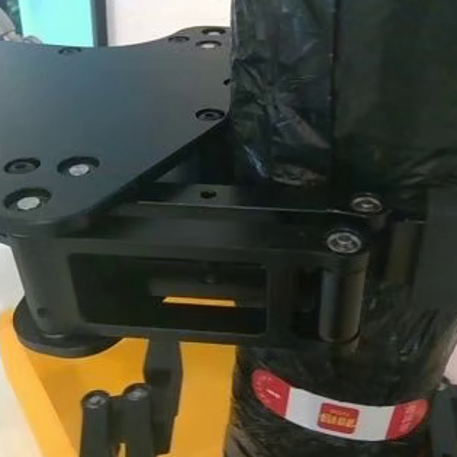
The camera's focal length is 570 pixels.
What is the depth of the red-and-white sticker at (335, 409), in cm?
12.5
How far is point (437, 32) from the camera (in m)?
0.078
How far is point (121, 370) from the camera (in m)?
0.446
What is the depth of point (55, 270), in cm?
7.7
